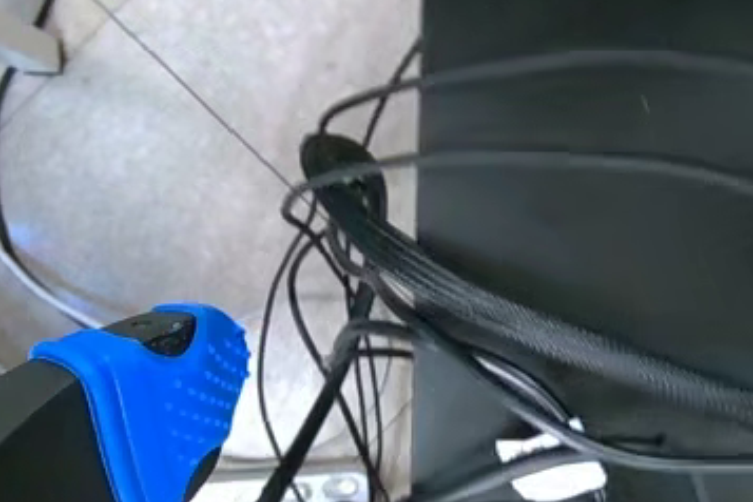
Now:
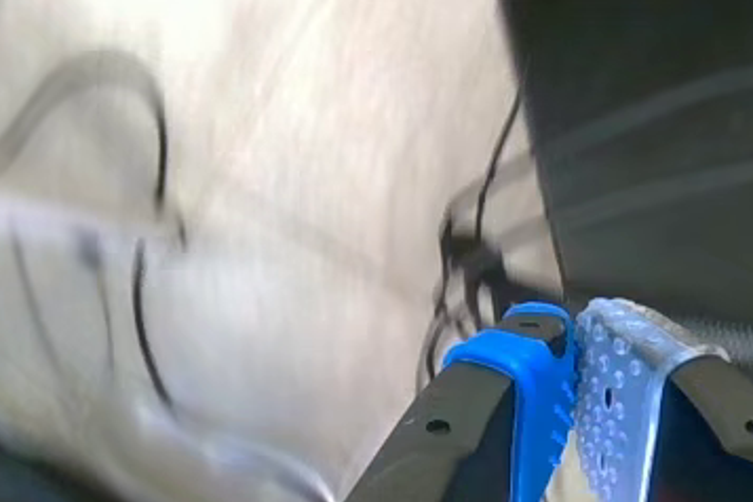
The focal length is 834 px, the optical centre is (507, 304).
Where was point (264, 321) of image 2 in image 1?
[132, 179]
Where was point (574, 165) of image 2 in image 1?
[457, 102]
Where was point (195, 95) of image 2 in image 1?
out of view
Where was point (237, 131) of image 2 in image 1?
out of view
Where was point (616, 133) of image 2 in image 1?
[513, 80]
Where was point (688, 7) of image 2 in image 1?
out of view
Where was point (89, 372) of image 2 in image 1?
out of view
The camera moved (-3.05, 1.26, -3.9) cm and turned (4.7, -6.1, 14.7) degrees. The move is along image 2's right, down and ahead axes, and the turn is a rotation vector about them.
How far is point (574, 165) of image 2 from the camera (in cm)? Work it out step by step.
Same point in image 1: (457, 102)
Lens distortion: small
Corrected for the turn = (457, 102) rotated by (-4.7, 6.1, -14.7) degrees = (505, 181)
Parallax in x = 505 - 574 = -69 px
Pixels from centre = 505 - 507 = -2 px
Depth = (focal length * move right - pixels from centre * move ahead) / parallax = (834 * (-3.05) - (-2) * (-3.9)) / (-69) = (-2543.7 - 7.8) / (-69) = -2551.5 / (-69) = 37.0 cm
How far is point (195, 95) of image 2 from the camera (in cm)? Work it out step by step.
Same point in image 1: out of view, so can't triangulate
Depth ≈ 87.8 cm
